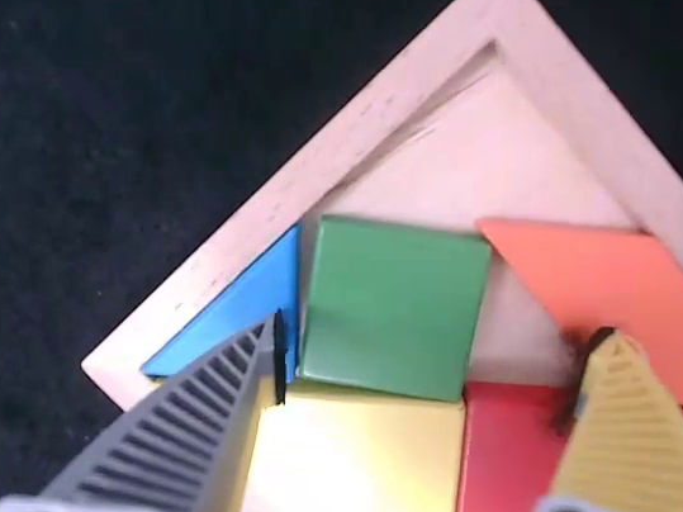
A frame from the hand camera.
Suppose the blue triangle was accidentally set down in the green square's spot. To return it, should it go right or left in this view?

left

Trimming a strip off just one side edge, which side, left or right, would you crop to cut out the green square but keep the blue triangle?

right

